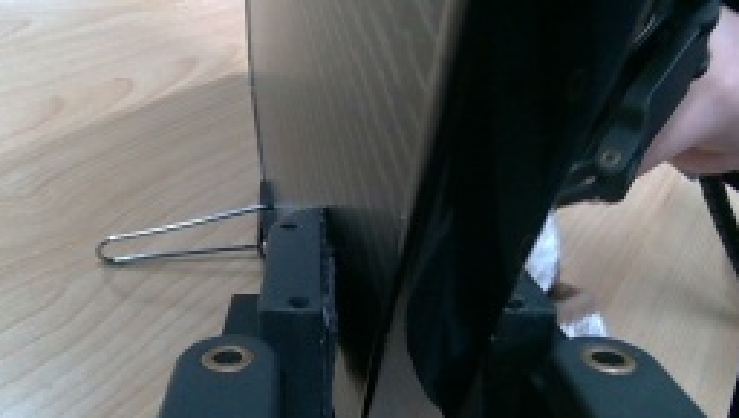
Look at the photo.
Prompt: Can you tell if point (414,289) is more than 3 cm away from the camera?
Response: Yes

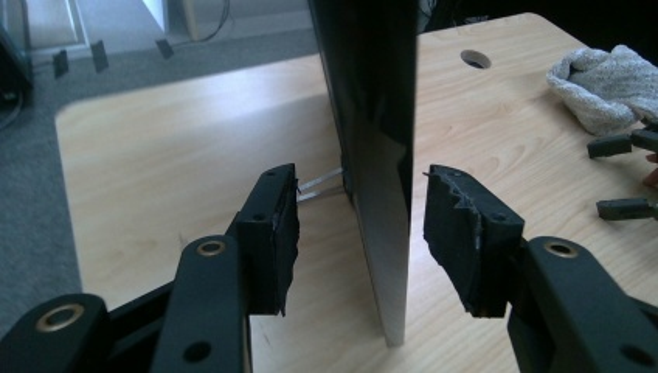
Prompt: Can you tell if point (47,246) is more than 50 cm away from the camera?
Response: Yes

